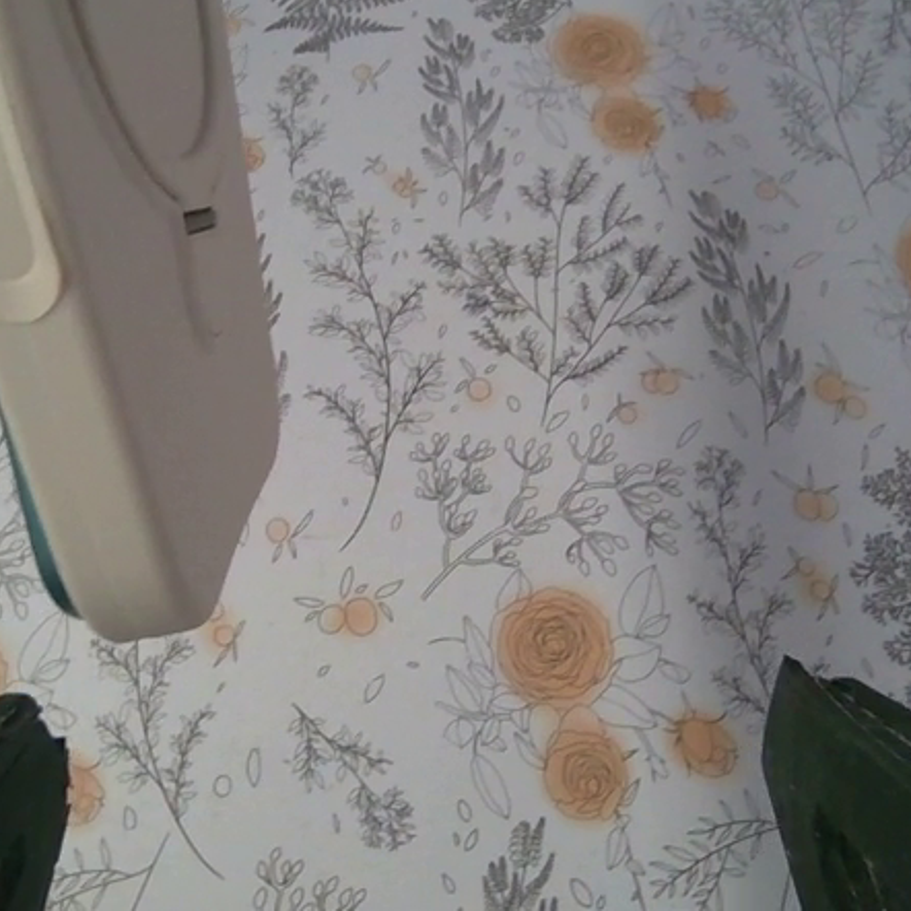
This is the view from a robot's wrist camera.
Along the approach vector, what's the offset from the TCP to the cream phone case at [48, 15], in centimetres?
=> 1.7 cm along the approach axis.
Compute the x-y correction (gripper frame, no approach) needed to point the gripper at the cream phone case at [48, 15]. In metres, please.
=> In the end effector's frame, pointing the fingers straight at the cream phone case at [48, 15] calls for a shift of 0.036 m left and 0.071 m up.
